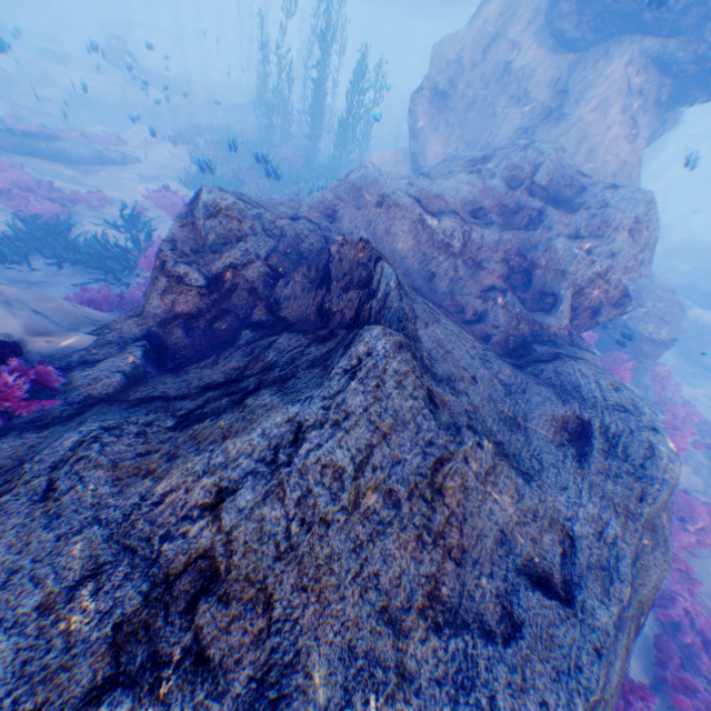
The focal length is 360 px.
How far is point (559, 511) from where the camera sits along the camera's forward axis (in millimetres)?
3619

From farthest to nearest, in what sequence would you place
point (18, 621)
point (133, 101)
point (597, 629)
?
point (133, 101), point (597, 629), point (18, 621)

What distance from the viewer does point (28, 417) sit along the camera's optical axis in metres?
3.27

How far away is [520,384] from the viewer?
17.2 feet

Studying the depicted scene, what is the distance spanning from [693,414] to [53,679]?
17337 mm

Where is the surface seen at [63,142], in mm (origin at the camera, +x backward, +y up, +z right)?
(-14375, 8603, -11792)

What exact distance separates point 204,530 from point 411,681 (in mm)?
1769

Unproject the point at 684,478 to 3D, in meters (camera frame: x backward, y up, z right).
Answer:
(-9.09, -3.14, 8.43)

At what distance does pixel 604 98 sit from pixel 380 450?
592 inches

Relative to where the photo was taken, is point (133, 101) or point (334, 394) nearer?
point (334, 394)

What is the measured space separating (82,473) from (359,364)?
7.68 feet

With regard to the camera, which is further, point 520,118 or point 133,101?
point 133,101

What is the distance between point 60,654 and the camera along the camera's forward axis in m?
2.05

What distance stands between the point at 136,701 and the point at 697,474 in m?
12.6

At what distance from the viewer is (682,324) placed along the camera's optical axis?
454 inches

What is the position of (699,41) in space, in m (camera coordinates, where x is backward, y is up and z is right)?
(-10.75, 9.49, 10.40)

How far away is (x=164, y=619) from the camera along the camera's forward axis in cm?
233

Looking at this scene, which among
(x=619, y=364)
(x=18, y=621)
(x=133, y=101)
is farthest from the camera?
(x=133, y=101)

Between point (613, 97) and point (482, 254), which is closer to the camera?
point (482, 254)

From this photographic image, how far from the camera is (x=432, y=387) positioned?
12.6 ft

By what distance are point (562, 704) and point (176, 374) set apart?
463 cm

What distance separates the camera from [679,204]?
50438 millimetres

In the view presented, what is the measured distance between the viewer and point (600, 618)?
309cm
